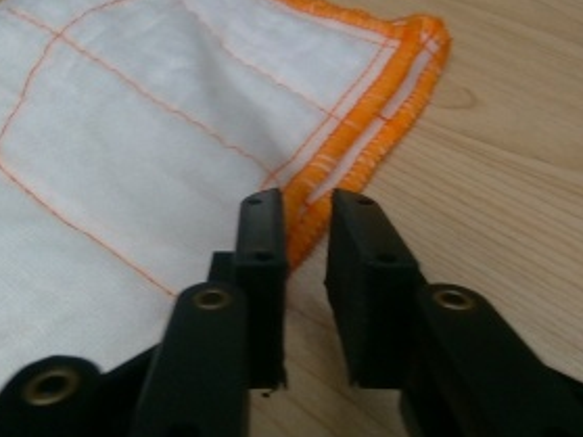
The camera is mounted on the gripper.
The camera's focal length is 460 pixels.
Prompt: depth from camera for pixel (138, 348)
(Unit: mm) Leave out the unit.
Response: 91

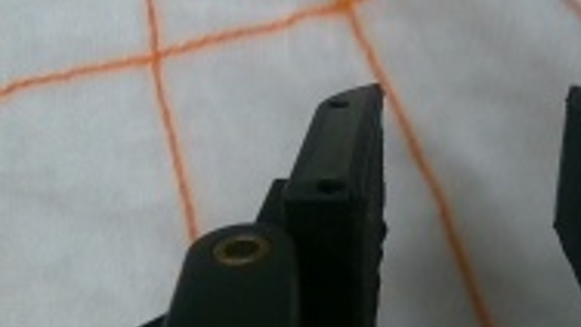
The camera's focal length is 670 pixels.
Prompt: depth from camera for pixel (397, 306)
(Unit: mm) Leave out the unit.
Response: 113

